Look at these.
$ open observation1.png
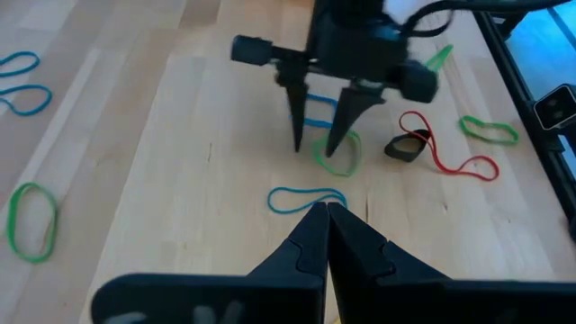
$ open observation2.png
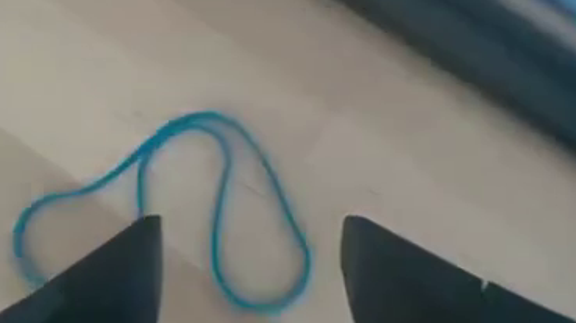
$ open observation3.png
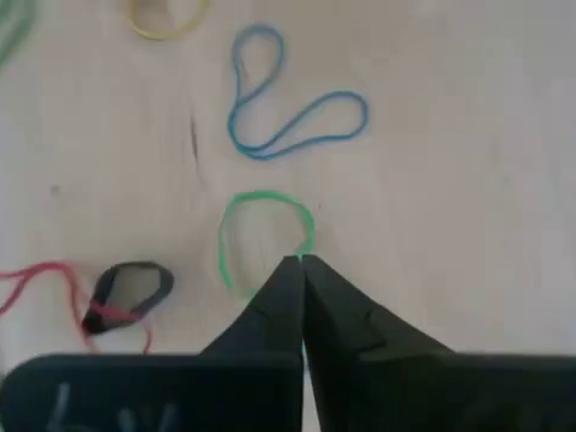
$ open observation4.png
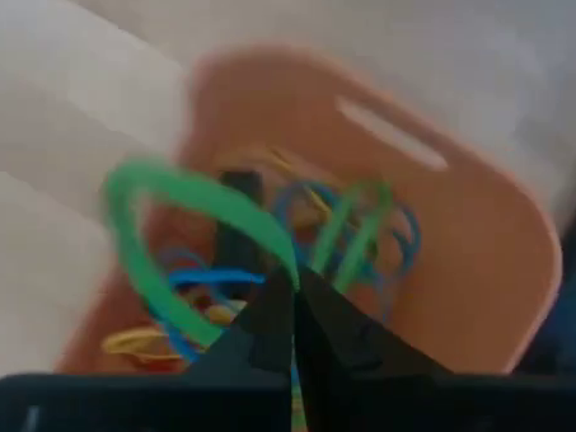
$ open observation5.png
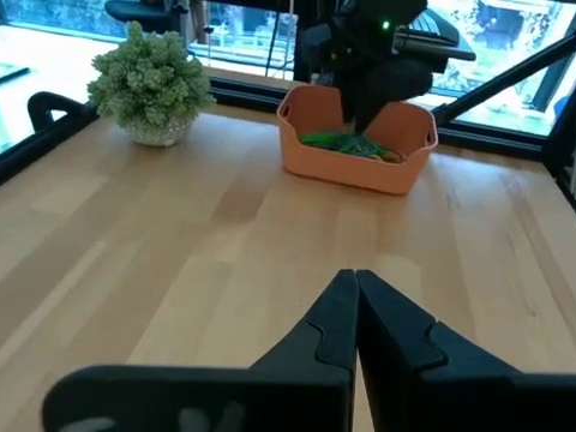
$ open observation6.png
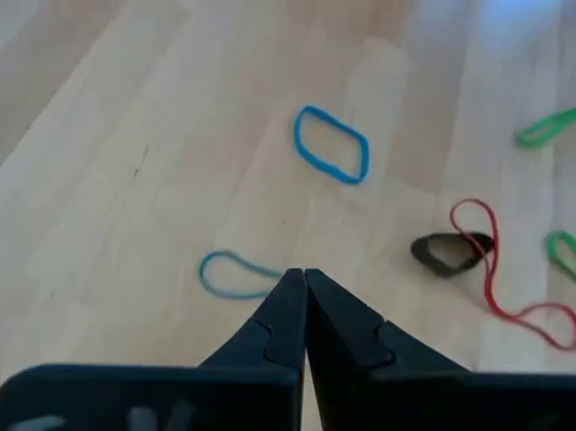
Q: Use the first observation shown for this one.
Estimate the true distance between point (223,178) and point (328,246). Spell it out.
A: twenty-three centimetres
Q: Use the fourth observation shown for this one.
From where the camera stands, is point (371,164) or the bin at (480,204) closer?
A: the bin at (480,204)
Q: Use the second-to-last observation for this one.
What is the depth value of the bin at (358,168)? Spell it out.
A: forty-nine centimetres
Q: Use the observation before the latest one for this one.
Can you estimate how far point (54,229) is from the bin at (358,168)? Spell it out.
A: thirty-four centimetres
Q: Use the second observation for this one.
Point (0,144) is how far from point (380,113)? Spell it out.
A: thirteen centimetres
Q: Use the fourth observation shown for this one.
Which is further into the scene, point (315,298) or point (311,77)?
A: point (311,77)
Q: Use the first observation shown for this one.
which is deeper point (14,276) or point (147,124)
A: point (147,124)
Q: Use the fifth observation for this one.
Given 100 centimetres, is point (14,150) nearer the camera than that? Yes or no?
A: yes
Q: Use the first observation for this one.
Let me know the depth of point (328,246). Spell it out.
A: eight centimetres
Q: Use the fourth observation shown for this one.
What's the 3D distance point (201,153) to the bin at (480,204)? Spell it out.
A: eleven centimetres
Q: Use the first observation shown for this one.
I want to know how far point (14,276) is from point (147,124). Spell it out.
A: seventeen centimetres
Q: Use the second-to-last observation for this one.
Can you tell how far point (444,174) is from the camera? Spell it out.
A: fifty-six centimetres
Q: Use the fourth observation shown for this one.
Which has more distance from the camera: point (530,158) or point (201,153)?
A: point (530,158)
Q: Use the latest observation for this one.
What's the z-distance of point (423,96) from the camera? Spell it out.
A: thirty-four centimetres
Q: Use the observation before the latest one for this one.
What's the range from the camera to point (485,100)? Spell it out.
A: fifty-nine centimetres
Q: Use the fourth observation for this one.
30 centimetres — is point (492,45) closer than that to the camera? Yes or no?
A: yes
